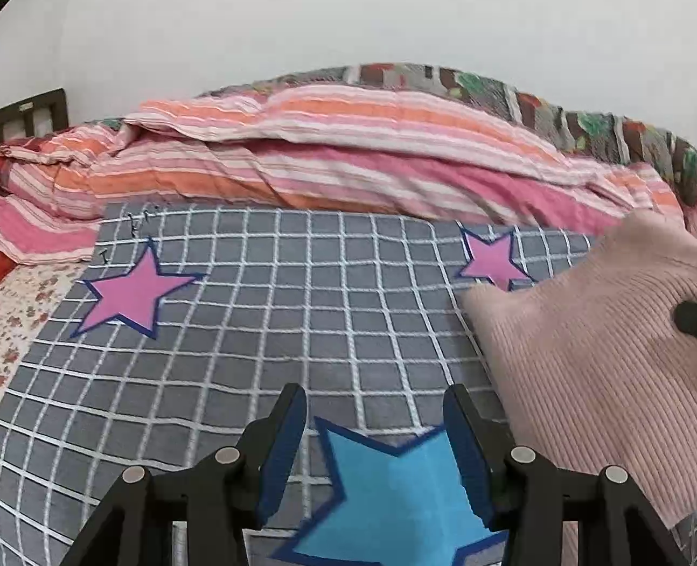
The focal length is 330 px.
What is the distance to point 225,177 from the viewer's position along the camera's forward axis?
1.471 ft

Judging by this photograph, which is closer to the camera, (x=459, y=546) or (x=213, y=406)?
(x=459, y=546)

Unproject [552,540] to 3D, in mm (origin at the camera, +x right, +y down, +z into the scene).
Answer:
(39, 49, 40)

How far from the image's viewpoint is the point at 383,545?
154 millimetres

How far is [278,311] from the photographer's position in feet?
1.146

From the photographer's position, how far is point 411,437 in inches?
8.85

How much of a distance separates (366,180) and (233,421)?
35.0 cm

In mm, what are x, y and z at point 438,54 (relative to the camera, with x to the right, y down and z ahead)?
(169, -469, 536)

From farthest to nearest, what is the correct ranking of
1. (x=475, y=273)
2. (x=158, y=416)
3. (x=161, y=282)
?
(x=475, y=273) > (x=161, y=282) > (x=158, y=416)

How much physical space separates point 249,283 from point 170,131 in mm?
294

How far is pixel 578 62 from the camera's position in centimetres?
47.9

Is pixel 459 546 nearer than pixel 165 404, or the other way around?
pixel 459 546

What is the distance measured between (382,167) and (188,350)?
338mm

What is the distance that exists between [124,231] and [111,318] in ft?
0.556

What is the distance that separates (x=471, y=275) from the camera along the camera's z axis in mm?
413

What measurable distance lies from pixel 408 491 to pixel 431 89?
574 mm

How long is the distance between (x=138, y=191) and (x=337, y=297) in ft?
1.258

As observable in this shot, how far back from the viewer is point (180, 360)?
27.1 centimetres

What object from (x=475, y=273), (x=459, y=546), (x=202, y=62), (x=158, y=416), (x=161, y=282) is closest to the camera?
(x=459, y=546)

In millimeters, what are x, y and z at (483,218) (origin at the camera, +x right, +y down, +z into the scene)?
(200, -99, 459)

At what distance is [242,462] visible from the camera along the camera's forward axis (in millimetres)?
70

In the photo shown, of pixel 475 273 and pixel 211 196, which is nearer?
pixel 475 273

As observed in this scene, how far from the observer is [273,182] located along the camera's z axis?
450 mm
